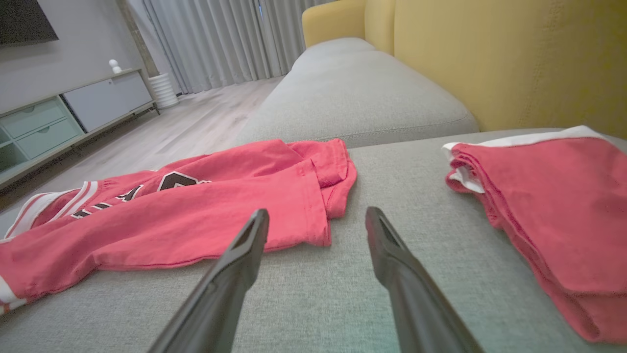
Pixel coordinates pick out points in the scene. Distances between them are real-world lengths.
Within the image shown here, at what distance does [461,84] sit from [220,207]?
630 mm

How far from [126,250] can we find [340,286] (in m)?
0.180

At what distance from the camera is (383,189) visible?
0.242 meters

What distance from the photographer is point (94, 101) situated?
1.916 meters

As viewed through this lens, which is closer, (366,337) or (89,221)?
(366,337)

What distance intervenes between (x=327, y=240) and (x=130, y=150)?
2.182 m

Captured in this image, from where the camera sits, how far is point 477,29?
0.495 metres

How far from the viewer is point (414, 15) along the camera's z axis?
90.3cm

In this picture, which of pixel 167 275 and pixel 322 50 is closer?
pixel 167 275

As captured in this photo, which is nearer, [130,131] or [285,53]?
[130,131]

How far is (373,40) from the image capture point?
1730 mm

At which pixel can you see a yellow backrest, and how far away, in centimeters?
(490, 58), 46.0 centimeters

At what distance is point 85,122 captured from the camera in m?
1.844

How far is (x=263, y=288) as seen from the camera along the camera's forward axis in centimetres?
16.8

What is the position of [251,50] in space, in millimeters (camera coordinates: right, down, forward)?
(-851, -1945, 3219)

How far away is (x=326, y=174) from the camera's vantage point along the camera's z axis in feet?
0.841

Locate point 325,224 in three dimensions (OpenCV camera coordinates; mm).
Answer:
(9, 23, 187)

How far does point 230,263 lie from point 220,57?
394.4 centimetres
